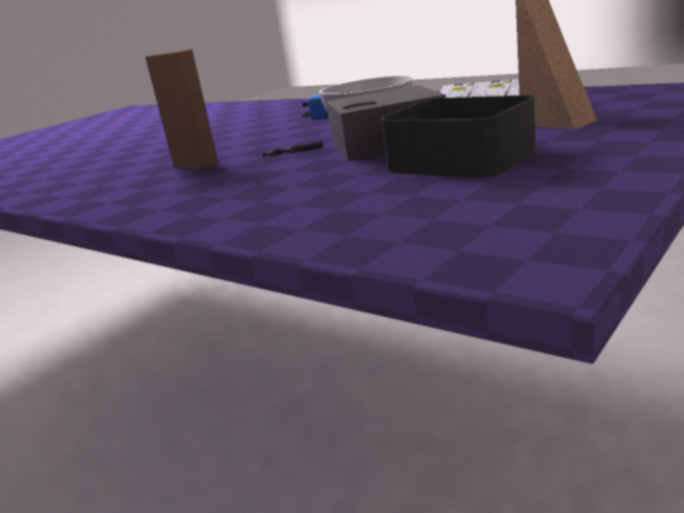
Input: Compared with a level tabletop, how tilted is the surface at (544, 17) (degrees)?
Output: 66°.
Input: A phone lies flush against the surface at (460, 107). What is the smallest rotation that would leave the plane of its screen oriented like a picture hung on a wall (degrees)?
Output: 0°.
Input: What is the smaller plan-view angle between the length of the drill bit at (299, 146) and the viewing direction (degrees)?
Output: 85°.
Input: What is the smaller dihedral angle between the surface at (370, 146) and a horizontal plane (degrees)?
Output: 90°.
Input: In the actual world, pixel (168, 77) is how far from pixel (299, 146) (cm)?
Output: 19.5cm.
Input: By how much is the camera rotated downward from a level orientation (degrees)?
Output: 22°.
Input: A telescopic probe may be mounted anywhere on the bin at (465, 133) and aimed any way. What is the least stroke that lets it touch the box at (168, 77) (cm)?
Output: 27.9cm.
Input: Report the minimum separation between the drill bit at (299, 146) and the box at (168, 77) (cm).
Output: 6.5cm.
